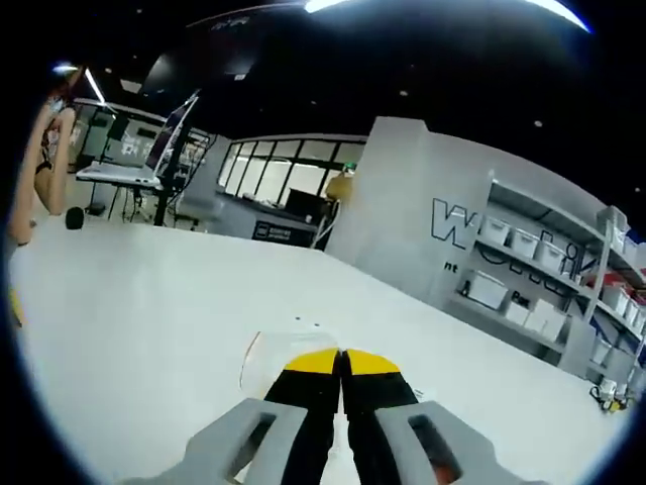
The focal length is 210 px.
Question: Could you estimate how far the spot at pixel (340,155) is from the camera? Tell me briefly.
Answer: The spot at pixel (340,155) sits 370.8 centimetres from the camera.

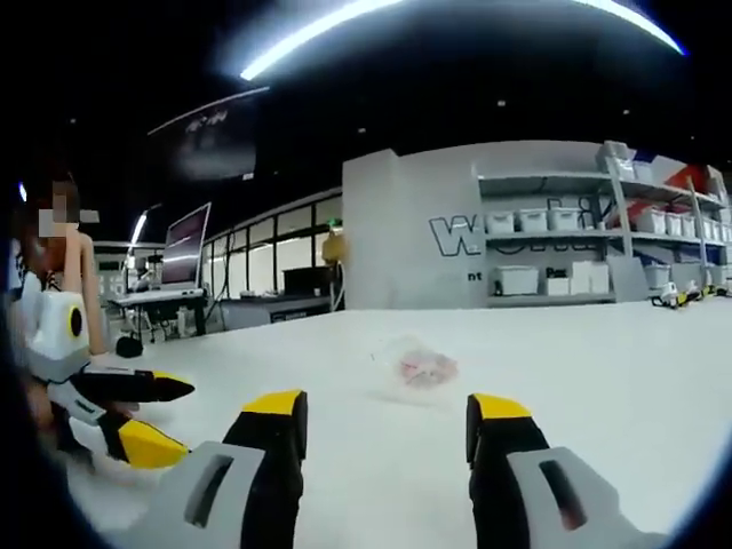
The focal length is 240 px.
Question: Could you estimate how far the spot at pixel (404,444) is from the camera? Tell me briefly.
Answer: The spot at pixel (404,444) sits 16.1 centimetres from the camera.

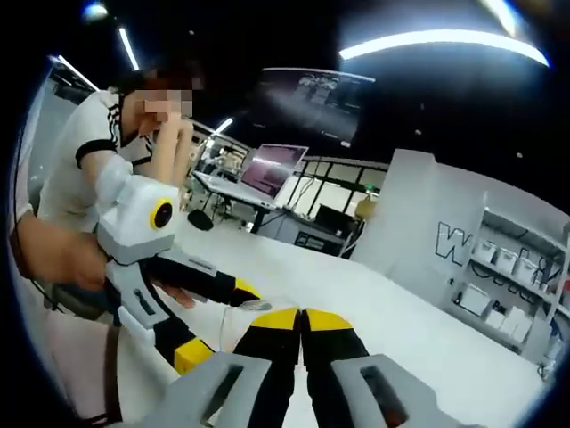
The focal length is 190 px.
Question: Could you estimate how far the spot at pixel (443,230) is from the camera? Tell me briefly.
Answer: The spot at pixel (443,230) sits 206.9 centimetres from the camera.

